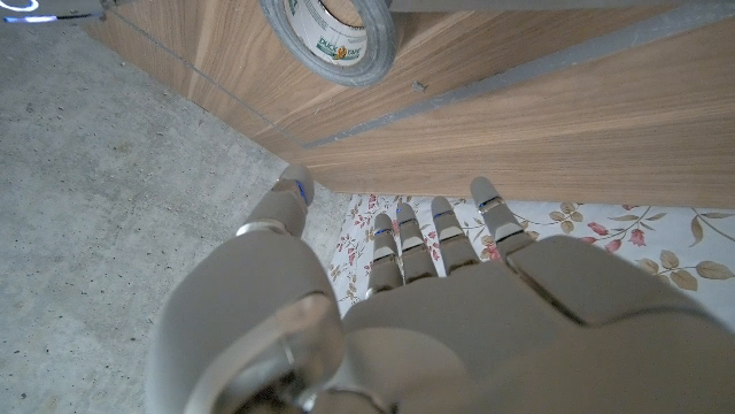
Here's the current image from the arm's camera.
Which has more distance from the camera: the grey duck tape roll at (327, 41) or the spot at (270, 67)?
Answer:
the spot at (270, 67)
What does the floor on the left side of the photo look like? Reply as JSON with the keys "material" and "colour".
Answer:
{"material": "concrete", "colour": "grey"}
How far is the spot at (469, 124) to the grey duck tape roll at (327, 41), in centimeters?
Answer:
20.2 cm
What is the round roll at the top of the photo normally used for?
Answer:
Sticking or sealing things
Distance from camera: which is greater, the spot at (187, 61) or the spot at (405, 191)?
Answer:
the spot at (405, 191)
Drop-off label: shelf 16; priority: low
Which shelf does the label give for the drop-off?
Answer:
Shelf 16
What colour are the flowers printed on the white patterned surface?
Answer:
The flowers are pinkish red.
